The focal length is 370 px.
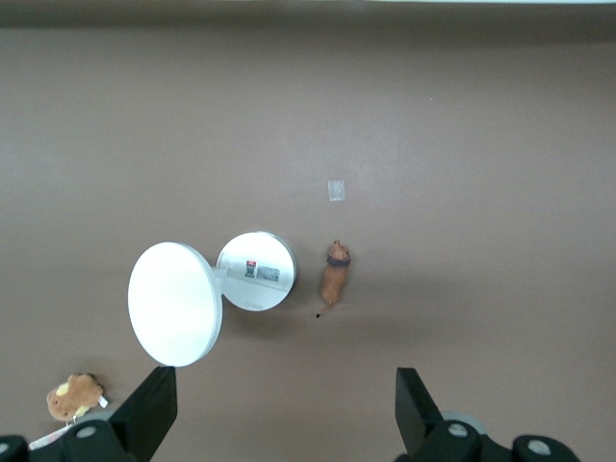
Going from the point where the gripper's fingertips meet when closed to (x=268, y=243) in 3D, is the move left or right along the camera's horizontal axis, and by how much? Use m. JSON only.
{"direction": "left", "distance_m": 0.052}

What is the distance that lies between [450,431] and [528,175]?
54.5 cm

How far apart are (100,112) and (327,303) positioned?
1.535 ft

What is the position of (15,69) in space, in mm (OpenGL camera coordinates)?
(-469, 263, -589)

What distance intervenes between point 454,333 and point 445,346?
0.080 feet

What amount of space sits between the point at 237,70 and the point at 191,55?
7.6 cm

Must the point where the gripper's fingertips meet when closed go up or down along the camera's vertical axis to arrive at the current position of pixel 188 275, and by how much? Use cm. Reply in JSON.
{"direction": "up", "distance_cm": 2.5}

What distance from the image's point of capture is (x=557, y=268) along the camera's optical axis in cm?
55.3

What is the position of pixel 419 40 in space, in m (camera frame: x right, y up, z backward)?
(0.159, 0.286, -0.545)

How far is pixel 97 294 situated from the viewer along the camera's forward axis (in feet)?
1.982

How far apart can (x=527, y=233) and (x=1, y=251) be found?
0.837 meters

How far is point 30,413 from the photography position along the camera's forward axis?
625 millimetres

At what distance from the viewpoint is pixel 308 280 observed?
22.84 inches

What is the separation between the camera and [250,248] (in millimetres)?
551

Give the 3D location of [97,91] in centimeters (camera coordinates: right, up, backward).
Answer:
(-33.6, 22.6, -58.2)

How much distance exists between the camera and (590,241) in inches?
21.56

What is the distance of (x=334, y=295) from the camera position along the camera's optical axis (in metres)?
0.534

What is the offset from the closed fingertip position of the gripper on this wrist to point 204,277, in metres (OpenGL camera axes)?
(-0.084, 0.025, -0.166)

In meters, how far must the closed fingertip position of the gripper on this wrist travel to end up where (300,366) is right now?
0.450

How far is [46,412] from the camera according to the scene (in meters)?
0.623

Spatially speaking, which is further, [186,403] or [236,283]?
[186,403]

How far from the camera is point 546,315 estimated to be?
0.559 meters

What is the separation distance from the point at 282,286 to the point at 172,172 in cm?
24.7
